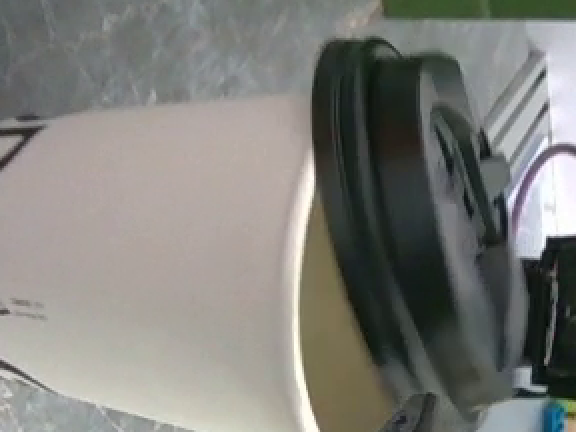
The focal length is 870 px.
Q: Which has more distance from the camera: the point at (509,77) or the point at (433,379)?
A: The point at (509,77).
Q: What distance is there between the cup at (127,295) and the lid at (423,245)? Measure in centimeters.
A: 5.7 centimetres.
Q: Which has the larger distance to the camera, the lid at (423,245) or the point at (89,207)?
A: The point at (89,207).
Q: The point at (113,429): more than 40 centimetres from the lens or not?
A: No.
